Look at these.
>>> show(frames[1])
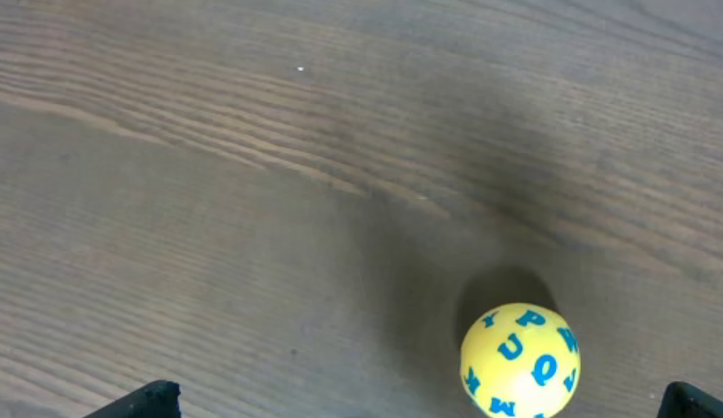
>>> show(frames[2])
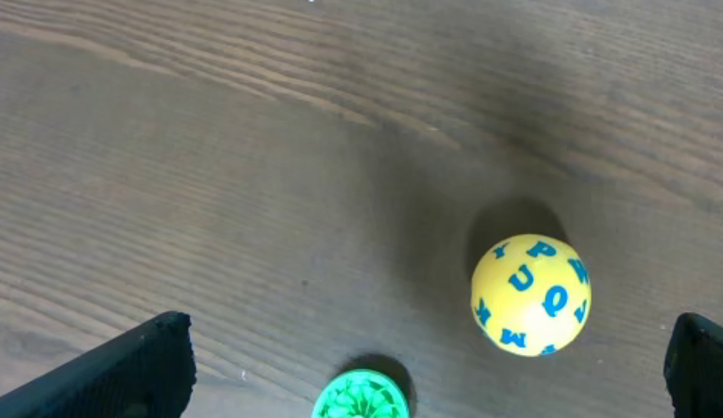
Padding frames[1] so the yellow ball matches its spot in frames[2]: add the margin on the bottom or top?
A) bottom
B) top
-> A
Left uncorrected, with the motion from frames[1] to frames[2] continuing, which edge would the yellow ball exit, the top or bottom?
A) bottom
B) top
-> B
